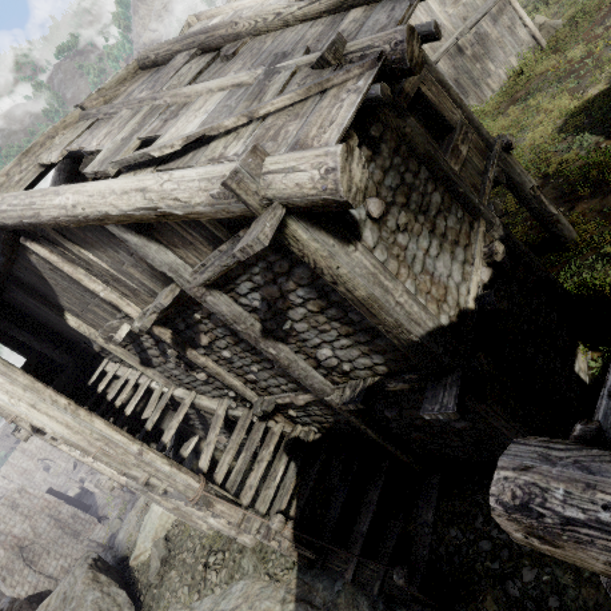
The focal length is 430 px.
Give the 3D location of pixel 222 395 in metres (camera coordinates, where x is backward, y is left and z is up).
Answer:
(-9.84, 1.93, -2.08)

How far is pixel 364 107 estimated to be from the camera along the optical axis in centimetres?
499

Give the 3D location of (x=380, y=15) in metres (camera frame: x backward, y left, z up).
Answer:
(-6.14, -1.07, 4.12)

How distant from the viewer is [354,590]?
7950mm

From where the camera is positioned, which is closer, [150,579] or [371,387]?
[371,387]

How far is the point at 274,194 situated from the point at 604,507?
355 centimetres

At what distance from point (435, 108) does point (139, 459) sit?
7.82 meters

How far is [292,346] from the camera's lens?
6.56 metres

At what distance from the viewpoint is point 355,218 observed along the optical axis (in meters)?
4.98

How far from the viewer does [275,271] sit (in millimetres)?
5333

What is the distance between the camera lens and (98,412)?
33.9 ft

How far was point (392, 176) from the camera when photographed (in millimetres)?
5673

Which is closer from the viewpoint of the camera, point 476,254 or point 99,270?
point 476,254

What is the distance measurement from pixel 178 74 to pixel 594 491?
8.76 m

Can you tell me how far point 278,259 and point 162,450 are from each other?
639 cm

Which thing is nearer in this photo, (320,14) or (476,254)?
(476,254)

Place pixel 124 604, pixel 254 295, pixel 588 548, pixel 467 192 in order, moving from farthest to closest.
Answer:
1. pixel 124 604
2. pixel 467 192
3. pixel 254 295
4. pixel 588 548

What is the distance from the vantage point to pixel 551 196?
1074 cm

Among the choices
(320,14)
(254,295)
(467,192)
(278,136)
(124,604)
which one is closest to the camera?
(278,136)

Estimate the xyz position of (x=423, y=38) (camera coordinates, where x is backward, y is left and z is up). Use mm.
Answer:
(-5505, -1501, 3407)

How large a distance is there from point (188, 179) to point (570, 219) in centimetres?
877

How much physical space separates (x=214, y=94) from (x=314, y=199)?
3.81m

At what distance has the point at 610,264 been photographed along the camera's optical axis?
819cm
